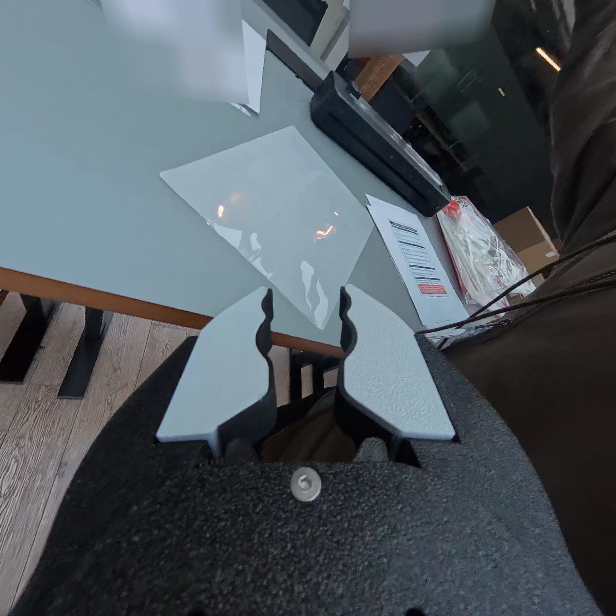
### Give the depth of the long black machine @ (376, 140) relative to the camera.
About 523 millimeters

### Give the depth of pixel (520, 147) relative to the camera.
About 4565 millimeters

### Give the depth of pixel (184, 120) relative to the camera.
About 289 millimeters

### Give the depth of pixel (482, 357) relative to the camera.
About 254 millimeters

